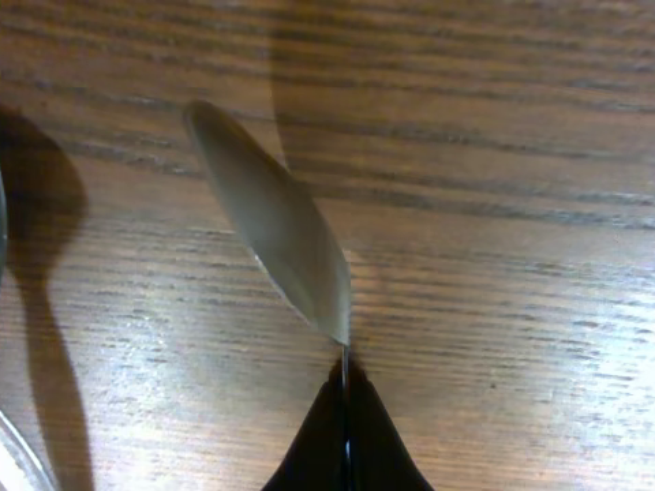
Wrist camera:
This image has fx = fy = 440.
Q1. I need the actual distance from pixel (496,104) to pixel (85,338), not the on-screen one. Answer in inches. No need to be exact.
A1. Roughly 4 inches in a straight line.

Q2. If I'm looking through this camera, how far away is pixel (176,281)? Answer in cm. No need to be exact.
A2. The camera is 9 centimeters from pixel (176,281).

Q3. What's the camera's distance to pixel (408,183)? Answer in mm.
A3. That's 76 millimeters.

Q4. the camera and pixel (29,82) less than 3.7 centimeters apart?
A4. No

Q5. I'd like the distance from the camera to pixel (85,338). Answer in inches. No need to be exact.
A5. 4 inches.

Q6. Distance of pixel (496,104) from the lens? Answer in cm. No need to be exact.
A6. 7 centimeters, roughly.

